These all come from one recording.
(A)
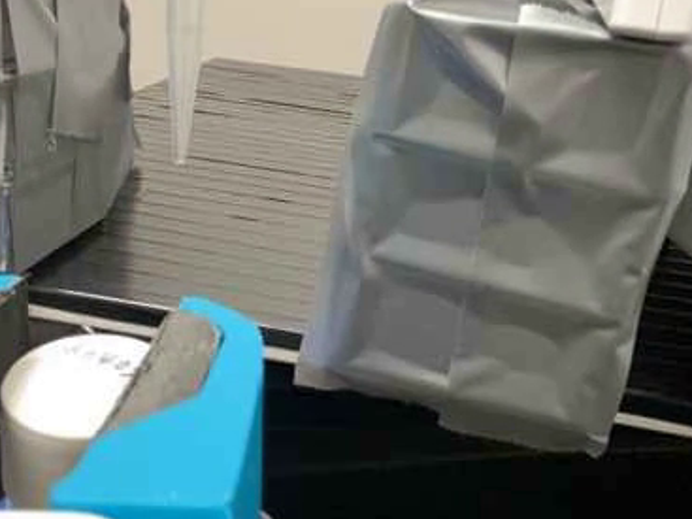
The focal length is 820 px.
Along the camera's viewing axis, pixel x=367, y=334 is 247 mm out.
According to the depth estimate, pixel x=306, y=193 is 431 mm from the camera.
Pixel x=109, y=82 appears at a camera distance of 334 mm.
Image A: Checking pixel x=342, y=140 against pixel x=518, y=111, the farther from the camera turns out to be pixel x=342, y=140.
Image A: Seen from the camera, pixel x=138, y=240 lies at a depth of 347 mm.
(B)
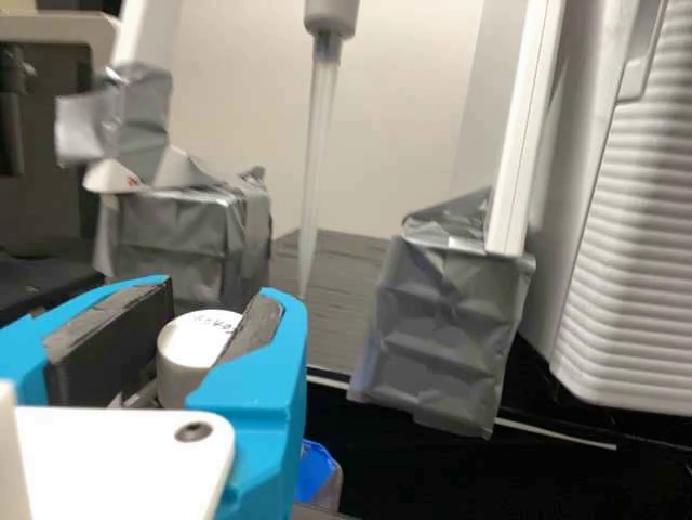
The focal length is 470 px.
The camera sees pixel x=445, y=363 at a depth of 298 mm.
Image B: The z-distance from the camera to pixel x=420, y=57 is 852 mm.
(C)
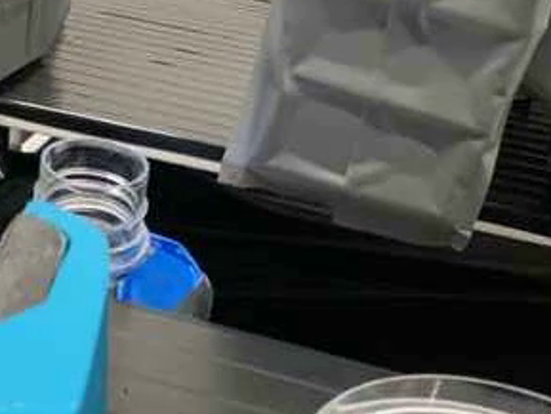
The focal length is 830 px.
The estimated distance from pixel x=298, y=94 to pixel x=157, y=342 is 122 mm.
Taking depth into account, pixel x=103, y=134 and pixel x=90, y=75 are 64 mm apart.
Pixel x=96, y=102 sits 369 mm from the camera.
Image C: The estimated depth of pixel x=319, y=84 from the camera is 301 mm.
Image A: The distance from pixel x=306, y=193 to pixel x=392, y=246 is 203 mm.
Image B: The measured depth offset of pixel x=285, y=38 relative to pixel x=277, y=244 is 195 mm.
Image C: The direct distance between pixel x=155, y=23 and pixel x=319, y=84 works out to 246 mm.
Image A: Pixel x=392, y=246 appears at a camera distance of 234 mm.
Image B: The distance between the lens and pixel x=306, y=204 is 300 mm.
